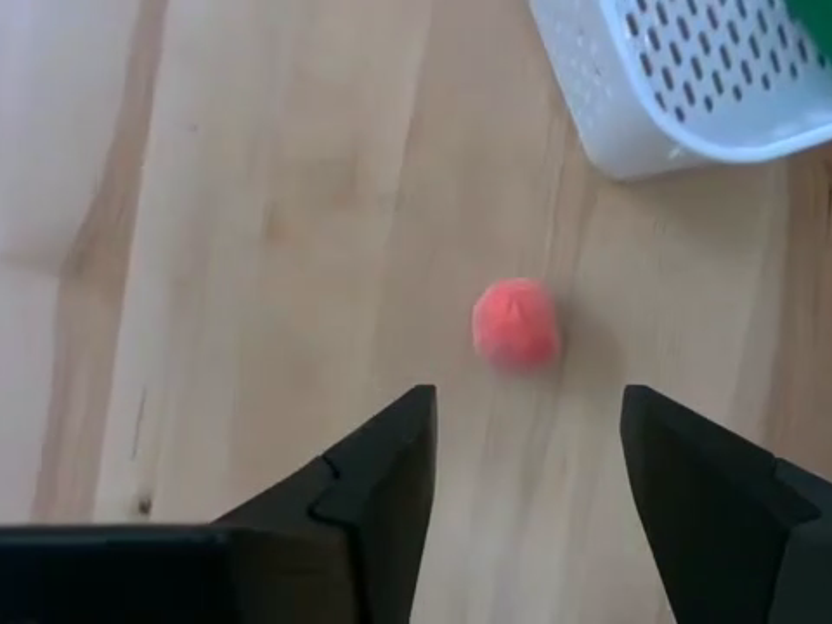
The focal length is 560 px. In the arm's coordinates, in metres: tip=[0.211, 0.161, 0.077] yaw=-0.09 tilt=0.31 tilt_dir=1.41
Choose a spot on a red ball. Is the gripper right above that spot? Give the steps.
Red ball: pixel (513, 326)
Where the gripper would land: (514, 362)
Offset right in the image ≈ -0.001 m
Offset up in the image ≈ 0.013 m
Image right, in the arm's axes = (cos(yaw), sin(yaw)) = (cos(-0.09), sin(-0.09)) = (0.996, -0.090)
Image up, in the arm's axes = (-sin(yaw), cos(yaw)) = (0.090, 0.996)
Move = offset right · image right + offset up · image up = -0.001 · (0.996, -0.090) + 0.013 · (0.090, 0.996) = (0.000, 0.013) m
New position = tip + move = (0.211, 0.161) + (0.000, 0.013) = (0.211, 0.174) m
Length of the move = √(0.000² + 0.013²) = 0.013 m
Lined up (within 0.02 m)? 0.013 < 0.02, so yes
